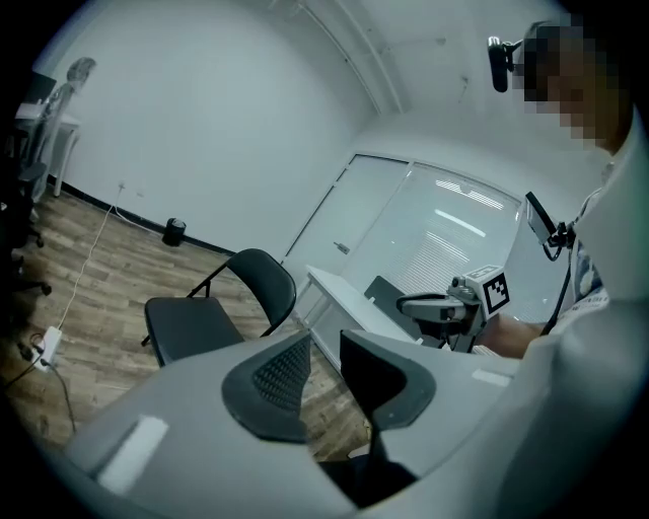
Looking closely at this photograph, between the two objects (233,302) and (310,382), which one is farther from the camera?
(233,302)

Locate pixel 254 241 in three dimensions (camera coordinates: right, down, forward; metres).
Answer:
(-0.967, -0.211, 2.072)

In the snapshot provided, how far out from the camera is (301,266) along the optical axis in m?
2.057

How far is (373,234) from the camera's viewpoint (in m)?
1.561

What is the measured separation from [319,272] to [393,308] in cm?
71.0

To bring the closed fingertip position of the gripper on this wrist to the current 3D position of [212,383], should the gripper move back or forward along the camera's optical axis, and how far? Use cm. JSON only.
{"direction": "back", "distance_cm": 6.8}

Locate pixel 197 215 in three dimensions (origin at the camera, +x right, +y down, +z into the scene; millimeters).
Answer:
(-1454, -481, 1470)

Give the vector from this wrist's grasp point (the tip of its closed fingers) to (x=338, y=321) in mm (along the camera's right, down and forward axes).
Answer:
(156, 614, 1381)

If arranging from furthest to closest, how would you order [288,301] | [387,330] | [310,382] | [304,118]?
[304,118]
[310,382]
[387,330]
[288,301]

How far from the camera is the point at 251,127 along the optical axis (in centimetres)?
132.7

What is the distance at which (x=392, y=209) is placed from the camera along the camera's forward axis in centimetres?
151.1

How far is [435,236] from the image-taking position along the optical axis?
3.904 feet

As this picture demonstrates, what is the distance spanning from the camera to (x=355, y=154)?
6.846 feet

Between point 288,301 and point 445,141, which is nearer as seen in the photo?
point 288,301

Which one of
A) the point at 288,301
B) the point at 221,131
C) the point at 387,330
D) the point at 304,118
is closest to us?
the point at 288,301

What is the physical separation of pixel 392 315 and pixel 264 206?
193.7cm

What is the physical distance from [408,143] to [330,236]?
1.650 m

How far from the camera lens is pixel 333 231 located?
6.261ft

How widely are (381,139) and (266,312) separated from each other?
2602 millimetres

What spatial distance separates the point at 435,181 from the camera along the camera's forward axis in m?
1.299

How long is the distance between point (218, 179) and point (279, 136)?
887 millimetres

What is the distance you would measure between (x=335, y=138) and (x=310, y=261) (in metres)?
1.844

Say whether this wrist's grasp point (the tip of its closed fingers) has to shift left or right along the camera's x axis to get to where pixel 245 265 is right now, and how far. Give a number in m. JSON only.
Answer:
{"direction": "left", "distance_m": 0.384}

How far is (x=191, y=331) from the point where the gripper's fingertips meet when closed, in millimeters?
695

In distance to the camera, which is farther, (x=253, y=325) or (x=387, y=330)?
(x=253, y=325)

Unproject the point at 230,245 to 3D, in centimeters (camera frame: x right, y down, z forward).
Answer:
(-123.5, -14.6, 189.8)

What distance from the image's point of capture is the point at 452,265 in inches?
41.10
